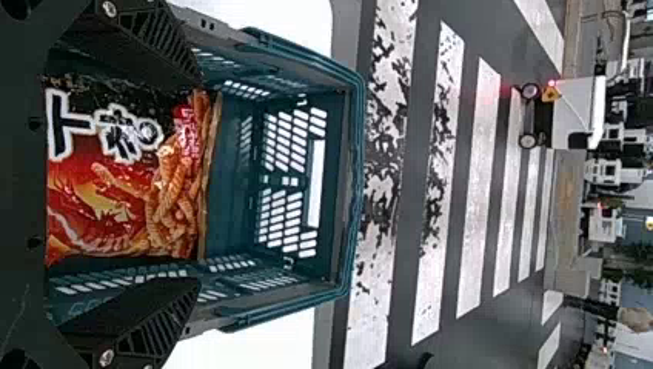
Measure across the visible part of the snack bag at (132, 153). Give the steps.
True size ≈ 14.4 cm
Endpoints: (131, 84), (134, 256)
Size in the image = √((134 - 131)² + (256 - 84)²) = 172 px
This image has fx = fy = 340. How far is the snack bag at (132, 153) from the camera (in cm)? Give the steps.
Depth = focal length × true size / size in the image = 340 × 14.4 / 172 = 28.5 cm
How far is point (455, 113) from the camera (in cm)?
254.2
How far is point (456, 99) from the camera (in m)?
2.555
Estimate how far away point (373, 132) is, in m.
1.821
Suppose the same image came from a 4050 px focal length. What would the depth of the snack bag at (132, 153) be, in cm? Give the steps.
Depth = focal length × true size / size in the image = 4050 × 14.4 / 172 = 339.1 cm
